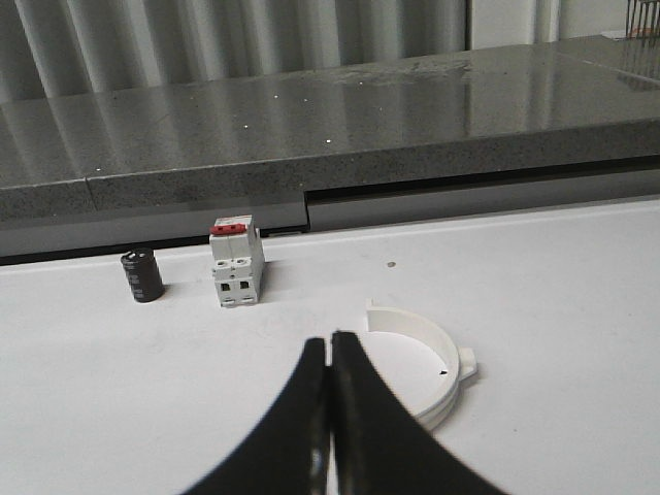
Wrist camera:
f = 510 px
1. Find the distance between point (326, 194) and the camera. Answer in inches.
23.3 in
2. Which is the more distant of point (28, 63) and point (647, 282)?
point (28, 63)
3. In three-dimensional space, how far apart are point (221, 290) and point (147, 219)? Answer in inches.
6.9 in
4. I want the one farther from the camera, point (436, 390) or point (147, 219).
point (147, 219)
5. what is distance of point (221, 290) to the camera
Answer in inches.
18.4 in
6. For this image, determine the depth of point (634, 211). Answer in inches.
22.0 in
7. Distance from point (436, 390) to point (647, 282)? Answer in inches.
9.4 in
